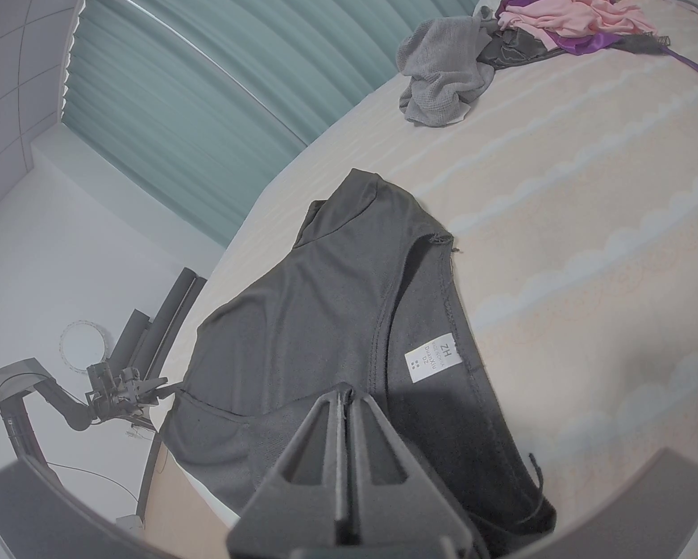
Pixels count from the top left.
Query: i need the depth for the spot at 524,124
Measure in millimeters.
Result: Approx. 169 millimetres.
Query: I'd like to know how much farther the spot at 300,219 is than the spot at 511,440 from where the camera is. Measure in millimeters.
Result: Approx. 370 millimetres.
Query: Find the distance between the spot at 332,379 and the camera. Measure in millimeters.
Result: Approx. 167 millimetres.
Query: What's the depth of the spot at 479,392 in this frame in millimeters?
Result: Approx. 102 millimetres.
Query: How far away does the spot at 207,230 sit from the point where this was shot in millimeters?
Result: Approx. 2360 millimetres.
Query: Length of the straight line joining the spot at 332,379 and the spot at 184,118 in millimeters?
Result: Approx. 2175 millimetres.
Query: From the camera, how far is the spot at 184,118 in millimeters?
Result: Approx. 1323 millimetres.
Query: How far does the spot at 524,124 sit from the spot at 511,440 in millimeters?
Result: Approx. 263 millimetres.
